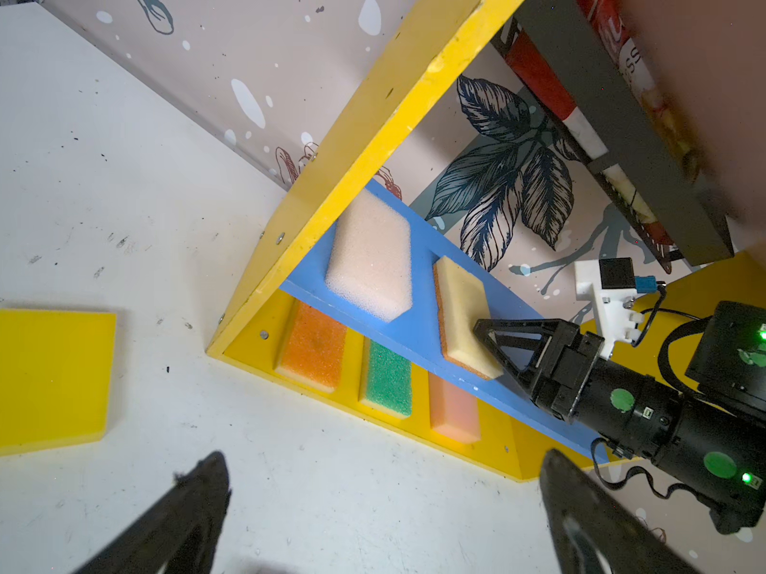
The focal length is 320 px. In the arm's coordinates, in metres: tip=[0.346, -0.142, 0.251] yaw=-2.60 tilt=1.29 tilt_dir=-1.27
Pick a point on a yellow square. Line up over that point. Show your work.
Yellow square: pixel (32, 393)
Where the gripper would land: (159, 545)
Error right in the image ≈ -0.110 m
Error up in the image ≈ 0.068 m
Image right, in the arm's axes = (cos(yaw), sin(yaw)) = (cos(-2.60), sin(-2.60)) = (-0.857, -0.516)
Image up, in the arm's axes = (-sin(yaw), cos(yaw)) = (0.516, -0.857)
Move = error right × image right + error up × image up = -0.110 × (-0.857, -0.516) + 0.068 × (0.516, -0.857) = (0.129, -0.002) m
New position = tip + move = (0.346, -0.142) + (0.129, -0.002) = (0.475, -0.144) m
Distance to move = √(0.129² + (-0.002)²) = 0.129 m
Lined up already (within 0.02 m)? 0.129 ≥ 0.02, so no
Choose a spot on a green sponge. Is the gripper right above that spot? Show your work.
Green sponge: pixel (386, 393)
Where the gripper would land: (159, 545)
Error right in the image ≈ 0.182 m
Error up in the image ≈ 0.142 m
Image right, in the arm's axes = (cos(yaw), sin(yaw)) = (cos(-2.60), sin(-2.60)) = (-0.857, -0.516)
Image up, in the arm's axes = (-sin(yaw), cos(yaw)) = (0.516, -0.857)
Move = error right × image right + error up × image up = 0.182 × (-0.857, -0.516) + 0.142 × (0.516, -0.857) = (-0.083, -0.216) m
New position = tip + move = (0.346, -0.142) + (-0.083, -0.216) = (0.263, -0.358) m
Distance to move = √((-0.083)² + (-0.216)²) = 0.231 m
Lined up (within 0.02 m)? 0.231 ≥ 0.02, so no
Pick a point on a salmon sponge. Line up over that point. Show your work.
Salmon sponge: pixel (370, 254)
Where the gripper would land: (159, 545)
Error right in the image ≈ 0.048 m
Error up in the image ≈ 0.171 m
Image right, in the arm's axes = (cos(yaw), sin(yaw)) = (cos(-2.60), sin(-2.60)) = (-0.857, -0.516)
Image up, in the arm's axes = (-sin(yaw), cos(yaw)) = (0.516, -0.857)
Move = error right × image right + error up × image up = 0.048 × (-0.857, -0.516) + 0.171 × (0.516, -0.857) = (0.047, -0.171) m
New position = tip + move = (0.346, -0.142) + (0.047, -0.171) = (0.393, -0.313) m
Distance to move = √(0.047² + (-0.171)²) = 0.177 m
Lined up already (within 0.02 m)? 0.177 ≥ 0.02, so no
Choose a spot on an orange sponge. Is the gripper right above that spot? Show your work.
Orange sponge: pixel (309, 359)
Where the gripper would land: (159, 545)
Error right in the image ≈ 0.075 m
Error up in the image ≈ 0.148 m
Image right, in the arm's axes = (cos(yaw), sin(yaw)) = (cos(-2.60), sin(-2.60)) = (-0.857, -0.516)
Image up, in the arm's axes = (-sin(yaw), cos(yaw)) = (0.516, -0.857)
Move = error right × image right + error up × image up = 0.075 × (-0.857, -0.516) + 0.148 × (0.516, -0.857) = (0.012, -0.166) m
New position = tip + move = (0.346, -0.142) + (0.012, -0.166) = (0.358, -0.308) m
Distance to move = √(0.012² + (-0.166)²) = 0.166 m
Lined up (within 0.02 m)? 0.166 ≥ 0.02, so no
